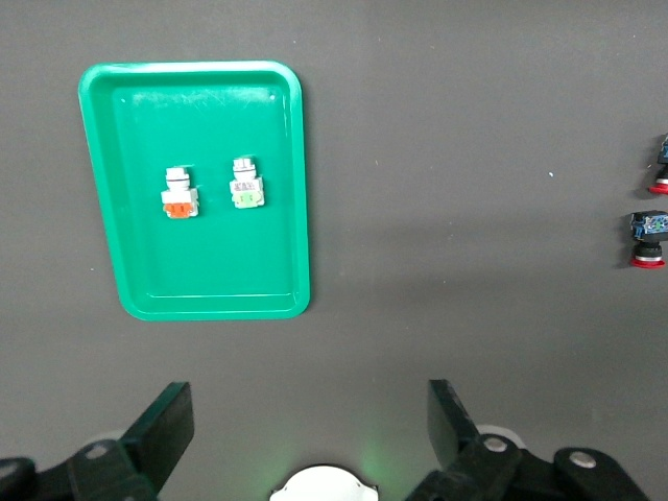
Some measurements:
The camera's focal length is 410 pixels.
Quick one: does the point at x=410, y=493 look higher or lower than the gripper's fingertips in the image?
Lower
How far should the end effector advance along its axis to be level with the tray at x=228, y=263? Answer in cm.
Approximately 40.9 cm
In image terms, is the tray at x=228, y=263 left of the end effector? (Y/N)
Y
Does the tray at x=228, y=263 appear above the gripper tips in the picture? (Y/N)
Y
